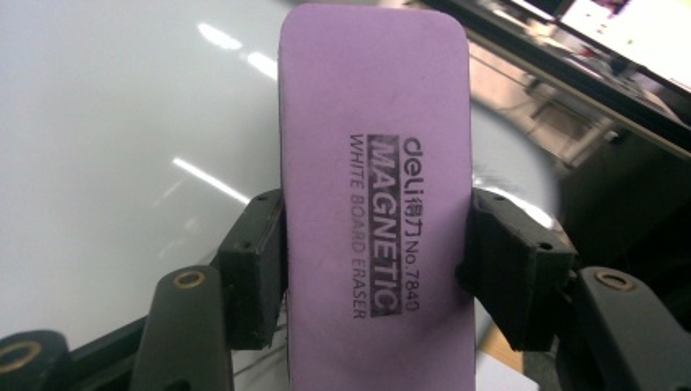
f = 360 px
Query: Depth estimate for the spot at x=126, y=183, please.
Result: 0.339 m
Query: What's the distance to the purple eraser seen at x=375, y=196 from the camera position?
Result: 0.087 m
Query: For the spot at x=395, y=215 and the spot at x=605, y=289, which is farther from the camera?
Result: The spot at x=395, y=215
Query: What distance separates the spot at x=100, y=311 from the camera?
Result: 0.261 m
